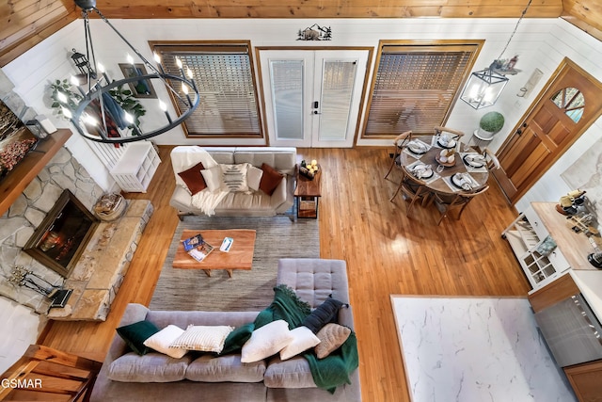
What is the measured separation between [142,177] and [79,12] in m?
2.25

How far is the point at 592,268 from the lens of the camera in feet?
9.46

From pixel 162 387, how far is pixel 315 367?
1.30m

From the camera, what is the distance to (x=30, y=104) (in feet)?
10.4

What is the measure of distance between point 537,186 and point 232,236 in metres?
4.26

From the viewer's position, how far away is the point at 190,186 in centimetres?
402

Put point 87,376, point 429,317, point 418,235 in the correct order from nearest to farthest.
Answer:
point 87,376, point 429,317, point 418,235

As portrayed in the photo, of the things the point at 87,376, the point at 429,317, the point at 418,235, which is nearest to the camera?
the point at 87,376

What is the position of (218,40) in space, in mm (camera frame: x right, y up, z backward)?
(-1132, 2213, -3930)

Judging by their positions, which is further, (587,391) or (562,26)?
(562,26)

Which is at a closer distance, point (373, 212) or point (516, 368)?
point (516, 368)

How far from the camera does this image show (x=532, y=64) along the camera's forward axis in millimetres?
4145

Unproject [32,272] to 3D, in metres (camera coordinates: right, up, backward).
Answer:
(-2.93, -0.78, -3.12)

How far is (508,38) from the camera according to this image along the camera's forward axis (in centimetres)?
390

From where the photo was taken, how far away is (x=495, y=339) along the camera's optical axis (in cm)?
321

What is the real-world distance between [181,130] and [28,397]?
4.11 metres

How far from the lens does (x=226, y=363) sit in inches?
90.6

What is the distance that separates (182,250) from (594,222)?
471 cm

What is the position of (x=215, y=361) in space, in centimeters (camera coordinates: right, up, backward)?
(-69, -131, -232)

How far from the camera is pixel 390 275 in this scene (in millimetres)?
3715

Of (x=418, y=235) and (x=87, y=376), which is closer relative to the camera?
(x=87, y=376)

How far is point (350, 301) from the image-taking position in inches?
138

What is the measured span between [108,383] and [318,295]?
197cm
